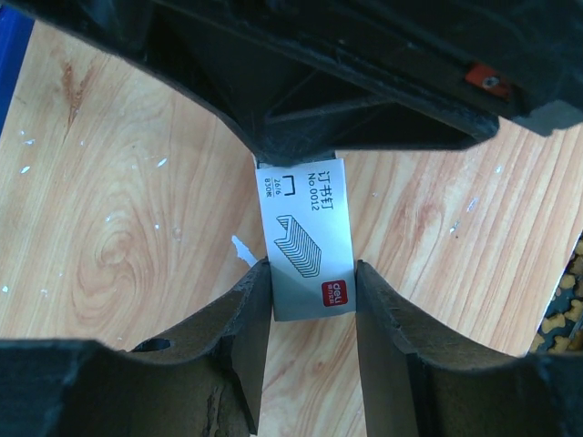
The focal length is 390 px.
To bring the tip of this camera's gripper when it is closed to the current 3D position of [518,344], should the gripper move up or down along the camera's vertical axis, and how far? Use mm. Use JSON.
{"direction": "down", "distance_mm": 31}

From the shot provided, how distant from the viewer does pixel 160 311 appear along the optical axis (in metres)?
0.159

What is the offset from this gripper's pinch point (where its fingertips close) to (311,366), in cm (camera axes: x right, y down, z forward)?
(-0.2, 4.0, 0.6)

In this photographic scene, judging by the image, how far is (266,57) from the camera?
0.075 meters

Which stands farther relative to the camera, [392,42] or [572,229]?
[572,229]

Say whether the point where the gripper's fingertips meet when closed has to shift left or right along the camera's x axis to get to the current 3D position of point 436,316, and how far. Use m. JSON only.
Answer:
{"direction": "right", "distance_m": 0.047}

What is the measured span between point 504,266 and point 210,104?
0.405ft

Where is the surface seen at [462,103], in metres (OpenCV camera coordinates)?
(0.027, -0.018, 0.059)

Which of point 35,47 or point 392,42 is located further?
point 35,47

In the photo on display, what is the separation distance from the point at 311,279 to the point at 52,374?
0.105m

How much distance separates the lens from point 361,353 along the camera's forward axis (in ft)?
0.397

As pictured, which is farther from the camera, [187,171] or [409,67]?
[187,171]

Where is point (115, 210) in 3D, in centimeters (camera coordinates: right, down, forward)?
(-6.8, -0.3, 15.8)

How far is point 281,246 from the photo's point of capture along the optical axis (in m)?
0.135

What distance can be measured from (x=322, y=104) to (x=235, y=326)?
51 millimetres

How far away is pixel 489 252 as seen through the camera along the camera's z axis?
0.146 meters

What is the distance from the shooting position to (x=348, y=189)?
0.490 ft

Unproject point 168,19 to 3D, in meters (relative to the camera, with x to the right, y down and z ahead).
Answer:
(-0.019, -0.032, 0.064)

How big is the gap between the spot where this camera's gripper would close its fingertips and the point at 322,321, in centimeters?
2.2

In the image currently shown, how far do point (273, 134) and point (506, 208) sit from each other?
0.096 m

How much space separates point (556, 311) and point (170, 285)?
0.164 m

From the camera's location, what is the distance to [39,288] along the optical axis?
0.163 meters

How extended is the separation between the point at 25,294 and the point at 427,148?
163 mm

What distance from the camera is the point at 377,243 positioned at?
0.149m

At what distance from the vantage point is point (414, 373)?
5.8 centimetres
